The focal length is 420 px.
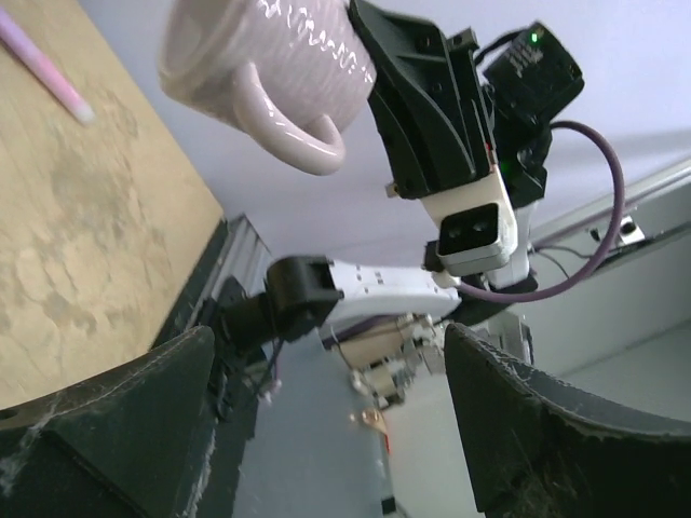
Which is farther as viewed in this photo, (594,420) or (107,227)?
(107,227)

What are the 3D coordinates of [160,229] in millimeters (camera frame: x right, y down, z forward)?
(-231, -40, 507)

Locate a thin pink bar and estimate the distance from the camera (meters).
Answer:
(42, 58), 0.410 meters

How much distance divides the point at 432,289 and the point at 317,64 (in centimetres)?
40.0

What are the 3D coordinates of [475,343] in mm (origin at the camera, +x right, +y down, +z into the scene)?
(35, 23, 119)

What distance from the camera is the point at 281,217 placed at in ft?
2.56

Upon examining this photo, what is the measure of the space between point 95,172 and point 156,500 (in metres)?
0.43

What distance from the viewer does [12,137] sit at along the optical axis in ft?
1.16

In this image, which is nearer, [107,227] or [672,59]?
[107,227]

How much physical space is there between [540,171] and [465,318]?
10.40 inches

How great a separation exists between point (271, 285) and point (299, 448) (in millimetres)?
253

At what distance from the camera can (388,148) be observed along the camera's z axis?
0.28 meters

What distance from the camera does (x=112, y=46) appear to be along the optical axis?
2.028 feet

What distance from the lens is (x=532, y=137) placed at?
367mm

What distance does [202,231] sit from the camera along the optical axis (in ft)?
2.00

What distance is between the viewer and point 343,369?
0.93m

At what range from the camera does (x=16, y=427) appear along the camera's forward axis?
0.06m

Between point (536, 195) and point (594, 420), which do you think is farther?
point (536, 195)
